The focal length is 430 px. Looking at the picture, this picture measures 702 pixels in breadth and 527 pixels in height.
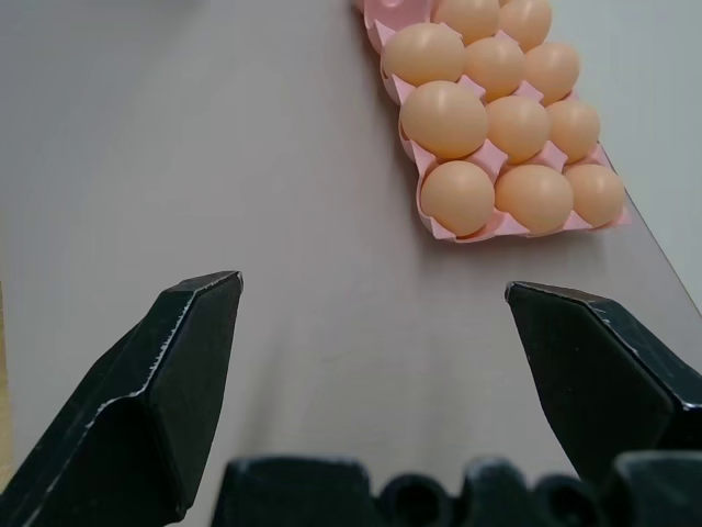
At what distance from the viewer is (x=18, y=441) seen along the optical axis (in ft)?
0.528

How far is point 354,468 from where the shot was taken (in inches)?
2.16

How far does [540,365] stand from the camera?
3.54 inches

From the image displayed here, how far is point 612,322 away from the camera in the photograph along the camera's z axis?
6.9cm

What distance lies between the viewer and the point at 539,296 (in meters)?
0.089

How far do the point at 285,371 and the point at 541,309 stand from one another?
12.3cm

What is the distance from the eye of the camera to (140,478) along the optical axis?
0.060 metres

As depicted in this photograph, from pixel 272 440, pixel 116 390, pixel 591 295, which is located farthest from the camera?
pixel 272 440

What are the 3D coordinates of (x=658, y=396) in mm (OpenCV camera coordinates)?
(42, 18, 59)

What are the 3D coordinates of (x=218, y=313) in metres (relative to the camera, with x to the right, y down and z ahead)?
(-0.025, 0.010, 0.085)

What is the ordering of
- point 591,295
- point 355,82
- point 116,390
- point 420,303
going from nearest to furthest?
point 116,390
point 591,295
point 420,303
point 355,82

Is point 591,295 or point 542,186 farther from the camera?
point 542,186

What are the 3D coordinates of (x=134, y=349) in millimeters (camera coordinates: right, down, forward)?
(-30, 12, 62)

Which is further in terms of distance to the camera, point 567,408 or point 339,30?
point 339,30

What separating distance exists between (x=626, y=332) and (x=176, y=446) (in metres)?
0.070

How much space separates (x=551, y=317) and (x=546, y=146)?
0.203 metres

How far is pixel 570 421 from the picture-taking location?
0.257ft

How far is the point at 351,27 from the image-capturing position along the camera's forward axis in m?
0.312

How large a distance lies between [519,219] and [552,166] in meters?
0.048

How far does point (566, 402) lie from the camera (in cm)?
7.9

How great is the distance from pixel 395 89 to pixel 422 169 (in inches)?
2.25
